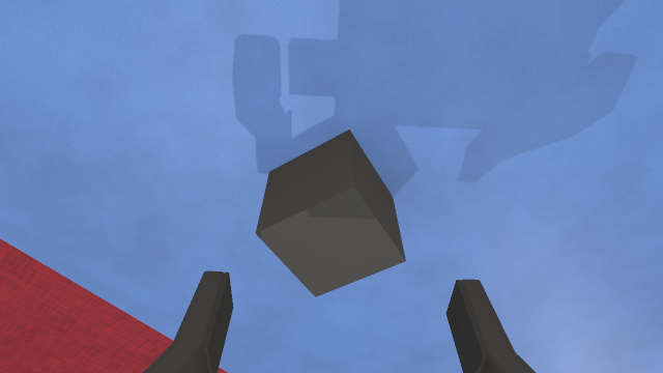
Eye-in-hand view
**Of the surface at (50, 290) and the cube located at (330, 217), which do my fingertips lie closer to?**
the cube located at (330, 217)

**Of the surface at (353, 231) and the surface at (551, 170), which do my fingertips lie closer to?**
the surface at (353, 231)

